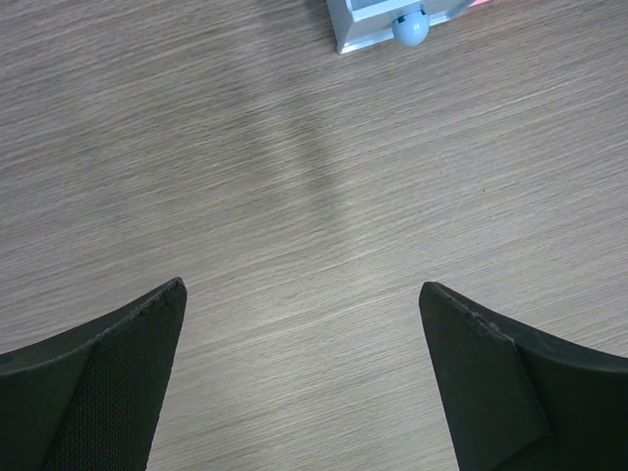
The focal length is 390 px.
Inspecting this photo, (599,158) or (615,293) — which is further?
(615,293)

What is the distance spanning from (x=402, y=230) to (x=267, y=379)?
0.148 meters

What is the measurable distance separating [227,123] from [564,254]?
259mm

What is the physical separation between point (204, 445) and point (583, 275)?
1.049ft

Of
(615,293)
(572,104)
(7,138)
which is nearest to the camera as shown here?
(7,138)

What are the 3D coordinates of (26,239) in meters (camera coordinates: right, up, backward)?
(-0.188, -0.003, -0.252)

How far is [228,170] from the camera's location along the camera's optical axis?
0.253m

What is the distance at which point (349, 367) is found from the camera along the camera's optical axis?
29.4cm

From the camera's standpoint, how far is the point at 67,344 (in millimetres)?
85

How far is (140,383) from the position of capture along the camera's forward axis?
10.8 centimetres

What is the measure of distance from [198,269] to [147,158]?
80 millimetres

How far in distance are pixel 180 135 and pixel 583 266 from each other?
0.305 m

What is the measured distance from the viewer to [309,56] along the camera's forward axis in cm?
24.1

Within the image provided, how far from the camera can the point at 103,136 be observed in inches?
9.50

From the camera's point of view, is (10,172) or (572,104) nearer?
(10,172)

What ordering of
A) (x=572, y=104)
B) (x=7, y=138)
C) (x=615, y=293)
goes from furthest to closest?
(x=615, y=293), (x=572, y=104), (x=7, y=138)

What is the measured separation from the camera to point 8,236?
0.251 meters

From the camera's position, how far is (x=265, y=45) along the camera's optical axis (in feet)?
0.778

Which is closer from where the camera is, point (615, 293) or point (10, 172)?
point (10, 172)

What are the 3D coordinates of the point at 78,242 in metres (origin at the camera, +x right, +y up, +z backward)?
(-0.155, -0.005, -0.255)

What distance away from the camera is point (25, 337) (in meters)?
0.267

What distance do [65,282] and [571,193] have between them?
358 millimetres

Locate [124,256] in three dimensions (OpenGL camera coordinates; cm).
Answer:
(-12.7, -1.4, -26.0)
